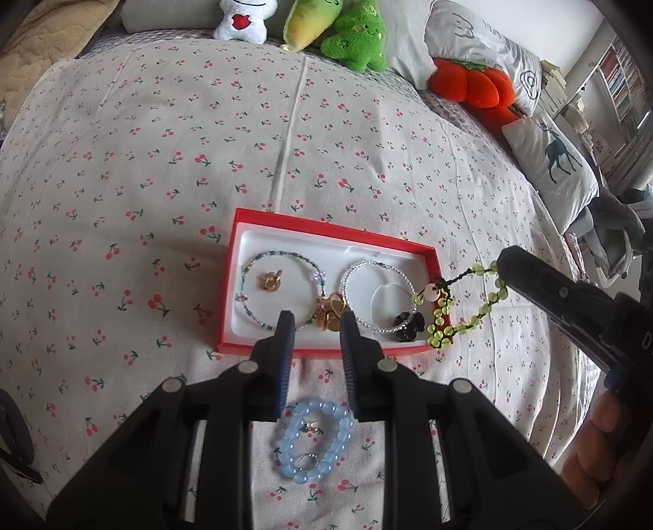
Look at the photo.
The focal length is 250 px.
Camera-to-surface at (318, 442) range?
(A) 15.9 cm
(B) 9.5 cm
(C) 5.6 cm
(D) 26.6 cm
(A)
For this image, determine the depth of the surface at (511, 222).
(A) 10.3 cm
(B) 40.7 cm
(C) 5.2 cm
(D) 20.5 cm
(B)
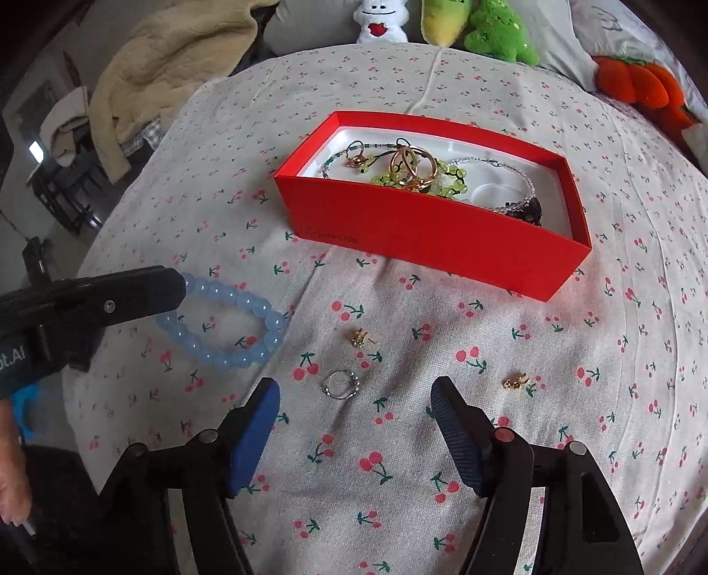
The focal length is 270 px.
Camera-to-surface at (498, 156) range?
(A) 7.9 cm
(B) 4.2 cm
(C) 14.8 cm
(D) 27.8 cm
(C)
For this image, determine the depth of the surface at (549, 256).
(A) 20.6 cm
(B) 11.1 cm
(B)
